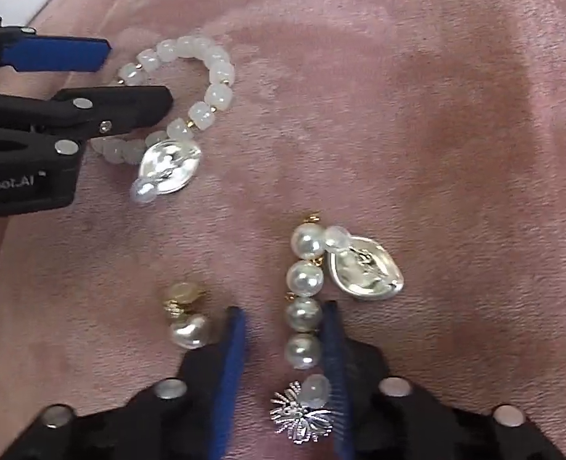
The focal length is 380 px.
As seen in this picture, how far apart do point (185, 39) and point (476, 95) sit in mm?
124

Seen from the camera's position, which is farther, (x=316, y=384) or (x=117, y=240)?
(x=117, y=240)

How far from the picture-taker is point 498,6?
0.402 ft

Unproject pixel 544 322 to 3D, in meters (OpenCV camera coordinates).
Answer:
(0.071, 0.026, 0.083)

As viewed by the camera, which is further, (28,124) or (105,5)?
(105,5)

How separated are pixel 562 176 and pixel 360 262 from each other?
0.231ft

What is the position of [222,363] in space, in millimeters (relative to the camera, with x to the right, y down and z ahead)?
(-15, 32, 87)

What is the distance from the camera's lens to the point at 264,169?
0.125m

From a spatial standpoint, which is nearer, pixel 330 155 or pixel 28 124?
pixel 28 124

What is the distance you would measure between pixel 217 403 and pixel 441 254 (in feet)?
0.241

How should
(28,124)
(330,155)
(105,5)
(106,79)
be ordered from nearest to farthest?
(28,124)
(330,155)
(106,79)
(105,5)

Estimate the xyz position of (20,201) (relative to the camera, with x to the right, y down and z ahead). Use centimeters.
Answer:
(-7.1, -0.7, 8.5)

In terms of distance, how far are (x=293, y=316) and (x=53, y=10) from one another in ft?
0.894

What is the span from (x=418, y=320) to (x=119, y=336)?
0.096 metres

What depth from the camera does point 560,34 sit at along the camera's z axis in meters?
0.109

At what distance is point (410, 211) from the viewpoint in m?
0.111

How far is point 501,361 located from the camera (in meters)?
0.085

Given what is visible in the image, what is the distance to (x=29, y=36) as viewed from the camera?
0.128 meters

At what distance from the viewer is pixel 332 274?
0.110 meters

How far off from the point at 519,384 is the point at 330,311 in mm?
58

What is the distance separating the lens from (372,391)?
76 mm

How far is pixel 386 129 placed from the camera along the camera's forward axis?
0.122 meters

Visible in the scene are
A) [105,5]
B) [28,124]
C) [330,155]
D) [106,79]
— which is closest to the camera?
[28,124]
